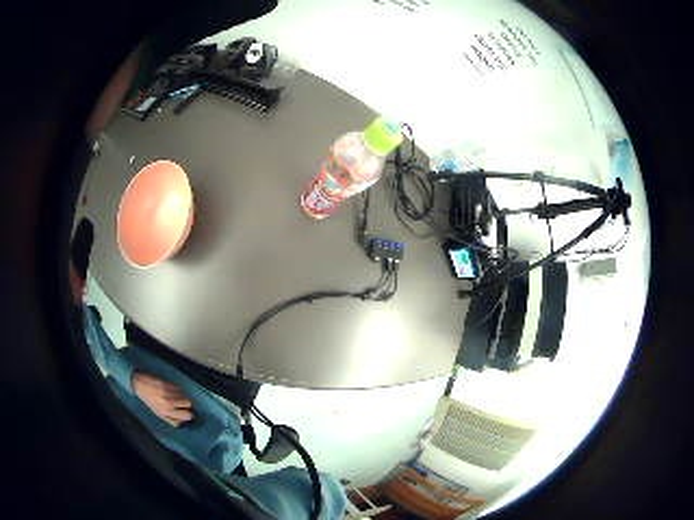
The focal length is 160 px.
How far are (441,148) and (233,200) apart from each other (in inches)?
23.54

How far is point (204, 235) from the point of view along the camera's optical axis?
0.20 m

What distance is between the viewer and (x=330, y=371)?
27.3 cm

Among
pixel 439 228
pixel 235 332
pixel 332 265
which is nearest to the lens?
pixel 235 332

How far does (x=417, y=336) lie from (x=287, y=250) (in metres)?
0.39

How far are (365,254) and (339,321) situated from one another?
147 mm

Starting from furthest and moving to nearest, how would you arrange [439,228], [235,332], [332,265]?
[439,228] > [332,265] > [235,332]

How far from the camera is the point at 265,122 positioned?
0.833 feet

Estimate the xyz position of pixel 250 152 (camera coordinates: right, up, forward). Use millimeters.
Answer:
(-188, 182, 242)

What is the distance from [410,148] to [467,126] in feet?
0.64

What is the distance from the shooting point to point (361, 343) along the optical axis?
0.31 m

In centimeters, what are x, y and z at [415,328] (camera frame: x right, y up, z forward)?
(16.5, -20.5, 38.8)

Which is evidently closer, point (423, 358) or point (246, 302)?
point (246, 302)

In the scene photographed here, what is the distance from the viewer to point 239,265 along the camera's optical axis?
22.7 centimetres

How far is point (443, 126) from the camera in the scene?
1.214 feet

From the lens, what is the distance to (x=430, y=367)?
1.341ft

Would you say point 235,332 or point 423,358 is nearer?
point 235,332

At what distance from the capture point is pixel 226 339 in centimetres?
19.7

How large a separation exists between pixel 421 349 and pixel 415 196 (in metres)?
0.44

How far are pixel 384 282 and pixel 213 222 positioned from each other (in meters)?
0.35

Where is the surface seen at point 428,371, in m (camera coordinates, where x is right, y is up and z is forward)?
(0.236, -0.377, 0.402)

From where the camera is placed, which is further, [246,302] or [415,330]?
[415,330]

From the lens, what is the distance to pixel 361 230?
34.3cm
